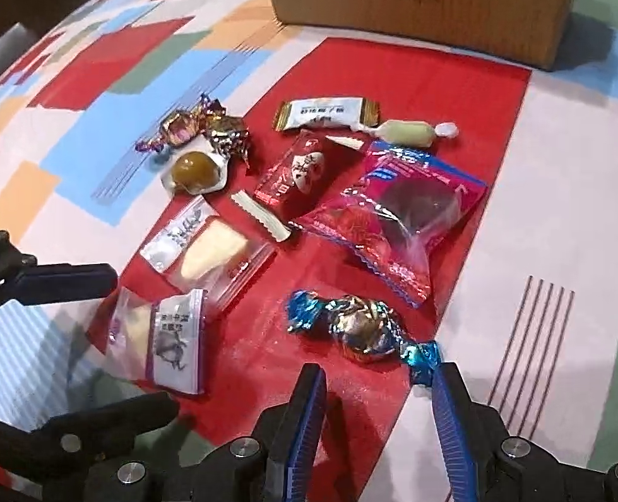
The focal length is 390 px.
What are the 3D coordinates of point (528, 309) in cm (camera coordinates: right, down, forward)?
(8.3, 2.2, 13.0)

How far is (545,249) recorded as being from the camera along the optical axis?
14.1 cm

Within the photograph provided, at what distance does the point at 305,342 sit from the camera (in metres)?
0.148

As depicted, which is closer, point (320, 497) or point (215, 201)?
point (320, 497)

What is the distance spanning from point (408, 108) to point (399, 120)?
0.026 m

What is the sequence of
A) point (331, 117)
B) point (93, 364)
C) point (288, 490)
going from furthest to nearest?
1. point (331, 117)
2. point (93, 364)
3. point (288, 490)

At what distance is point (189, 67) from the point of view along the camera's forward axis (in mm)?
306

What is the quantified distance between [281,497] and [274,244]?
0.123 metres

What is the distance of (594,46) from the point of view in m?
0.211

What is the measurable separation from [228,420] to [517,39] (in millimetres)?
262

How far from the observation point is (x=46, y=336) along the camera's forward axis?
0.190 m

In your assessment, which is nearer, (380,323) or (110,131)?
(380,323)

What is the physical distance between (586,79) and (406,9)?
0.132m

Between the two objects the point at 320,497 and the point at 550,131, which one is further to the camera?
the point at 550,131

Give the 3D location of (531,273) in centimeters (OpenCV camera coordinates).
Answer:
(8.8, 0.8, 13.7)

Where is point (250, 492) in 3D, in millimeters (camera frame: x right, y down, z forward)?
(-14, 49, 69)

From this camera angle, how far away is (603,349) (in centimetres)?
11.2

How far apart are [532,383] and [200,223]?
0.522 feet

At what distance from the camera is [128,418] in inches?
4.65

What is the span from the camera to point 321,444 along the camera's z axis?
12.6 centimetres

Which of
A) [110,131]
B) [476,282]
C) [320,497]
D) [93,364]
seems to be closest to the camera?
[320,497]

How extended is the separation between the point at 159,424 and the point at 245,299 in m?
0.064

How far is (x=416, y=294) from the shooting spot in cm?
12.6
